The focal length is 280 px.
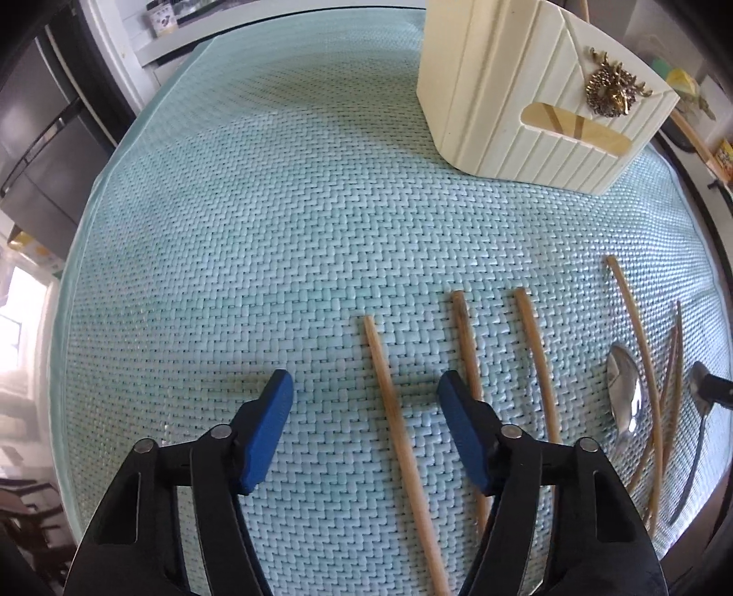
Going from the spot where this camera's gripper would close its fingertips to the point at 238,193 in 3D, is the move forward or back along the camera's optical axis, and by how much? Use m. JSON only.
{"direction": "forward", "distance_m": 0.024}

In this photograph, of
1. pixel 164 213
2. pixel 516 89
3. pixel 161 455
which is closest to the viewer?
pixel 161 455

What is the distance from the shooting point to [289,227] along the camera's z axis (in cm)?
14.5

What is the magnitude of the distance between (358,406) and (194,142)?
0.233 metres

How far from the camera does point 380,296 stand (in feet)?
0.432

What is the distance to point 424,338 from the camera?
0.125 meters

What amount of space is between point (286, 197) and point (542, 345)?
0.523 ft

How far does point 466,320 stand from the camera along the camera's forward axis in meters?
0.126

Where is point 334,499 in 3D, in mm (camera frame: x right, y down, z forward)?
(-13, 85, 102)

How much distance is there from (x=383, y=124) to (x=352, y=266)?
11.7 cm

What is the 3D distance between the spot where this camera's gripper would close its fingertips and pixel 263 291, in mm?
64

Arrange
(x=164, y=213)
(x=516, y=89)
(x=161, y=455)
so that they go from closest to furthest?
(x=161, y=455) → (x=516, y=89) → (x=164, y=213)

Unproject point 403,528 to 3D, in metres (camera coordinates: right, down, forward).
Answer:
(0.017, 0.101, 0.096)

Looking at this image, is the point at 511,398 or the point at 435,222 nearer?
the point at 511,398

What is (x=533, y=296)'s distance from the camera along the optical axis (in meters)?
0.130

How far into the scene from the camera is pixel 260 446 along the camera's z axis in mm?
75

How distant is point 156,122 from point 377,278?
30.9 cm

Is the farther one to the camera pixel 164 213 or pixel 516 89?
pixel 164 213

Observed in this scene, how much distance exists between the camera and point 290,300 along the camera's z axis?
5.18 inches

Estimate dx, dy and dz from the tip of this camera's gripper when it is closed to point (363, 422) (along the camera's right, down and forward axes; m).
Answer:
(0.000, 0.016, -0.017)

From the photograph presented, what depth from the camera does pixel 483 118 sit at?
11.4cm

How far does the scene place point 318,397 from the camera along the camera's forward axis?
117 millimetres

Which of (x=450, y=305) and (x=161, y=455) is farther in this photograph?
(x=450, y=305)

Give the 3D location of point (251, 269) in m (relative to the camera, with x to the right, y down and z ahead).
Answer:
(-0.058, -0.018, 0.137)

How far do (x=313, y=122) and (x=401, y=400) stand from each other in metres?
0.191

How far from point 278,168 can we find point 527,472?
0.634 ft

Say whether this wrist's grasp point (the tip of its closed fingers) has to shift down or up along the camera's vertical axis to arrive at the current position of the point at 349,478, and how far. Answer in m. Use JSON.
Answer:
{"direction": "down", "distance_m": 0.041}
